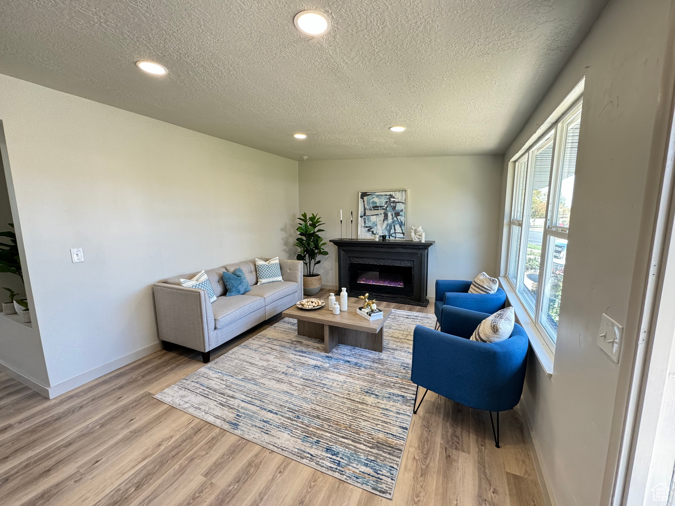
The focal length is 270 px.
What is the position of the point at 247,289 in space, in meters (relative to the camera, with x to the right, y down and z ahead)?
(-1.18, 0.48, 3.60)

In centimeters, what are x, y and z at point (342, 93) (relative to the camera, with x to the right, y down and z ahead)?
(4, -125, 215)

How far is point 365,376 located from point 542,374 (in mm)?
1378

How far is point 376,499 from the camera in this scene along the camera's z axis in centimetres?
144

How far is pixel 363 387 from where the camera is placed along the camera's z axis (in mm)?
2355

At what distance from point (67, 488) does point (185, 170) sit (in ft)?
9.45

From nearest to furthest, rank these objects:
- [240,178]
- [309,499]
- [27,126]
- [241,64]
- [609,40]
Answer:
1. [609,40]
2. [309,499]
3. [241,64]
4. [27,126]
5. [240,178]

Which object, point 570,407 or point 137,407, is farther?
point 137,407

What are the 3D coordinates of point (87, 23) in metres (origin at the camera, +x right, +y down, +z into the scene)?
(-1.25, -1.15, 1.37)

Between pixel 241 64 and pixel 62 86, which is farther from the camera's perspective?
pixel 62 86

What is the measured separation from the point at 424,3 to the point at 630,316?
144 cm

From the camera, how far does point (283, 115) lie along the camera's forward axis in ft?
8.74

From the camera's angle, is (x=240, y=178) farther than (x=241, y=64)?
Yes

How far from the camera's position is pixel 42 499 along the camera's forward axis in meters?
1.45

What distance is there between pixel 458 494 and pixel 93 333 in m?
3.06

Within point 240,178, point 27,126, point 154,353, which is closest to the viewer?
point 27,126

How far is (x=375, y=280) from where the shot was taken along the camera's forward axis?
5039 mm

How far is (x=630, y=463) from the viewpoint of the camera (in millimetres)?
814

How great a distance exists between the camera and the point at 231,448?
1.77m

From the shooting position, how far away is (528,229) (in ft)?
9.14

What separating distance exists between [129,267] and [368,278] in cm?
356

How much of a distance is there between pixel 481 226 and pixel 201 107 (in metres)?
4.11

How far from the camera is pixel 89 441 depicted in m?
1.82
